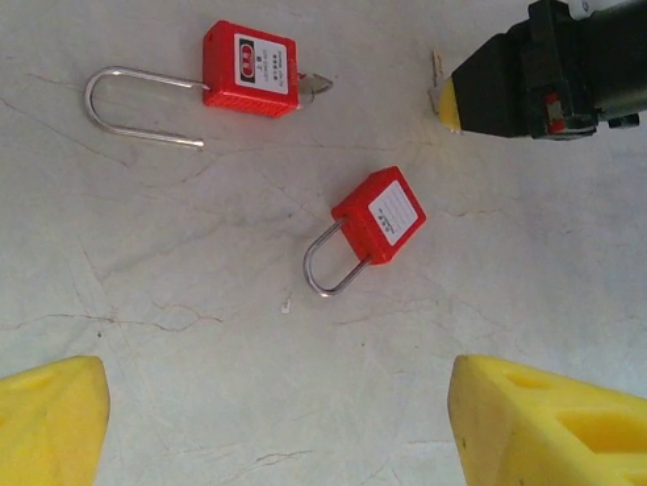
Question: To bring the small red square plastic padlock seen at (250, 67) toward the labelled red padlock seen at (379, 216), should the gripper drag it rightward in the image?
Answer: yes

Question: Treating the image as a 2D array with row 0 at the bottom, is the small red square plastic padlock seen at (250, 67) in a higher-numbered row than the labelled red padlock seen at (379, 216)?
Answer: yes

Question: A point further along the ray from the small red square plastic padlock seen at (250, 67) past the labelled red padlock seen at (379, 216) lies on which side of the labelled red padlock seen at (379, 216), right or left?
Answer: right

